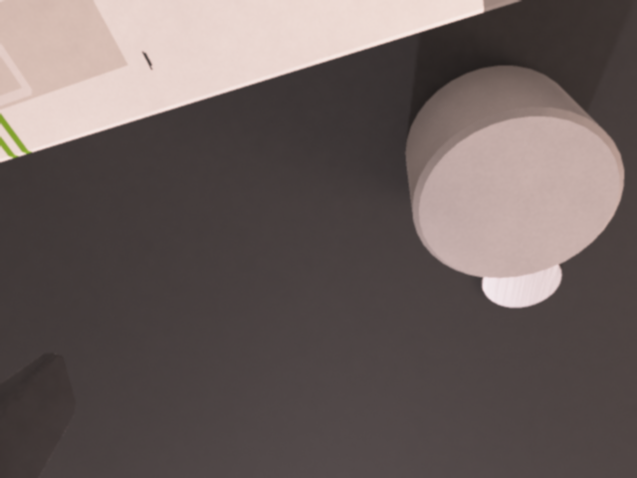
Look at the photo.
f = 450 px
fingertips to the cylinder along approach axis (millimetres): 24
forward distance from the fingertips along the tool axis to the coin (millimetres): 58
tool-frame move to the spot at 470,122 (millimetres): right by 20, up by 39 and forward by 25
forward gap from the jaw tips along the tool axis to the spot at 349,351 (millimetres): 73
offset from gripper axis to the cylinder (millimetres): right by 28 and up by 30
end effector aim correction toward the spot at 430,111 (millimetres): right by 17 and up by 38
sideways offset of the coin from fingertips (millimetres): right by 54
